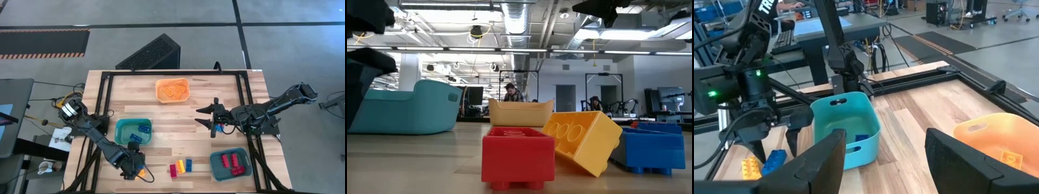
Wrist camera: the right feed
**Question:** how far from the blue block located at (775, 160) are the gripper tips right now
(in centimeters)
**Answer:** 39.7

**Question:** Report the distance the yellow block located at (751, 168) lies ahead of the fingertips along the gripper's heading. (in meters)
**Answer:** 0.277

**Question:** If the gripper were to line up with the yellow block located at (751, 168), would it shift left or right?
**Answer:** left

